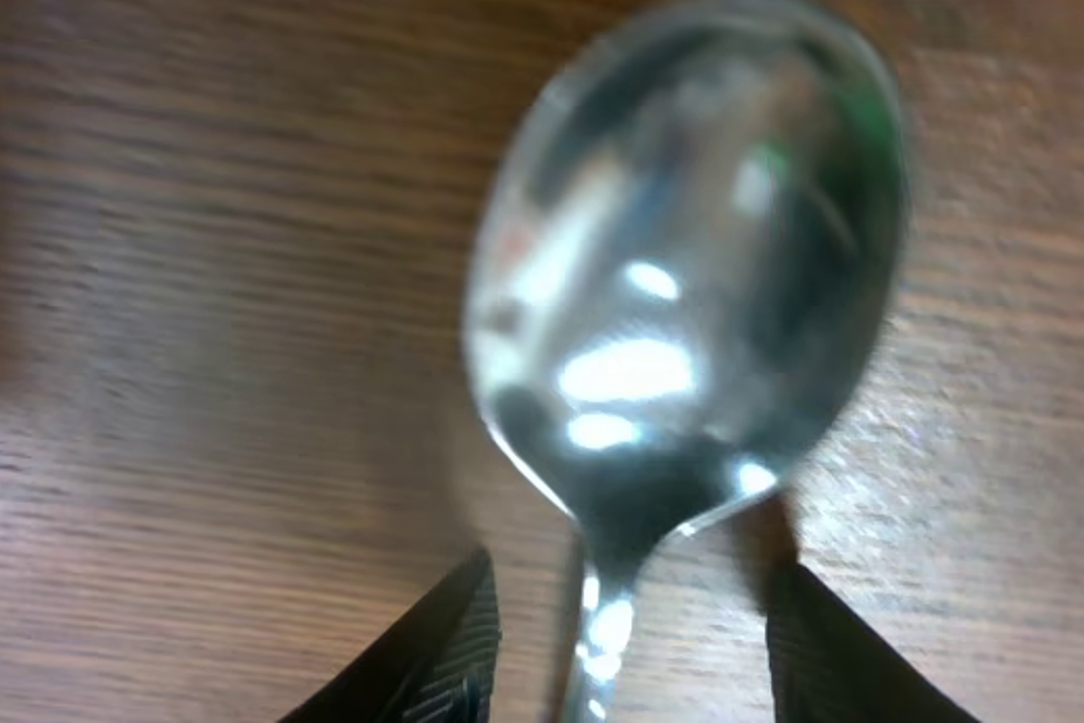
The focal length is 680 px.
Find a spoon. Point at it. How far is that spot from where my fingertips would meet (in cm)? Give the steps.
Where the fingertips would meet: at (624, 593), depth ≈ 9.5 cm
Spoon: at (695, 219), depth ≈ 6.9 cm
Forward = object depth - fingertip depth = 6.9 - 9.5 = -2.6 cm
Right of the fingertips ≈ 0.7 cm
Down from the fingertips ≈ -4.8 cm
Distance = √(forward² + right² + down²) = √((-2.6)² + 0.7² + (-4.8)²) = 5.5 cm
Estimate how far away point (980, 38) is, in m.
0.067
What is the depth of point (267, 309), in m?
0.079
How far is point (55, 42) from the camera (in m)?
0.066
